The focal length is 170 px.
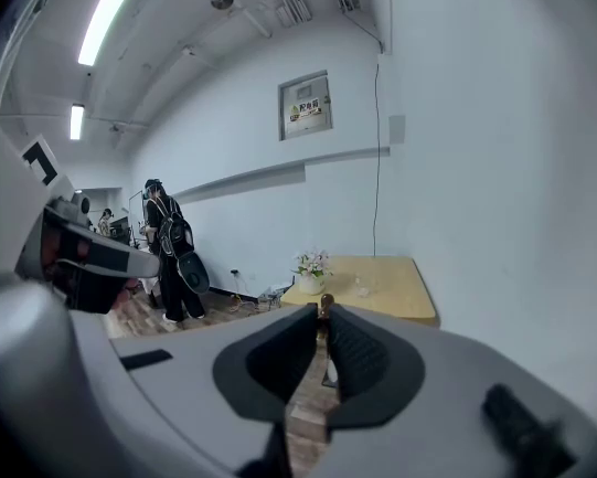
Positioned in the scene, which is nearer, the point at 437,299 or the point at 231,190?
the point at 437,299

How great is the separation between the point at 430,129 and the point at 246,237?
184.8 centimetres

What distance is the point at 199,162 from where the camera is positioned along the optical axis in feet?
5.965

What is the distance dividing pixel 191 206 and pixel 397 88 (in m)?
2.732

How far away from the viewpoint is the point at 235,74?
1367mm

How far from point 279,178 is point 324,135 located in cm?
59.6

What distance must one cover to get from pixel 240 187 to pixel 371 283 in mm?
1621

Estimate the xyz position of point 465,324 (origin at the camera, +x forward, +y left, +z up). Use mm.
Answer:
(296, -431, -245)

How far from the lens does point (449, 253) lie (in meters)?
0.420

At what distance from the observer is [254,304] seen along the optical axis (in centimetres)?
206.8

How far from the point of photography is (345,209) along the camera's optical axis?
1234 mm

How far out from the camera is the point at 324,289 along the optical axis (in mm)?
766

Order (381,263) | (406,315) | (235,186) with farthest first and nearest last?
(235,186)
(381,263)
(406,315)

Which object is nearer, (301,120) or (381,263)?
(381,263)

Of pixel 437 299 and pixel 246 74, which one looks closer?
pixel 437 299

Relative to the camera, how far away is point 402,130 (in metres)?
0.821

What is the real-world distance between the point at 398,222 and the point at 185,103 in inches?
124.33

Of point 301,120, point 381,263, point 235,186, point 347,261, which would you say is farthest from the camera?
point 235,186

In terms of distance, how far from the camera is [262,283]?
6.367ft

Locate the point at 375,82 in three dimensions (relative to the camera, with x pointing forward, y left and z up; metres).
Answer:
(0.839, -0.538, 1.157)

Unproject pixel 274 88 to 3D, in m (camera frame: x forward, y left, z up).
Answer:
(1.218, 0.275, 1.386)

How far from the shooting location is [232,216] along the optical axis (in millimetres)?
1909

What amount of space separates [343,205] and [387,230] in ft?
1.267
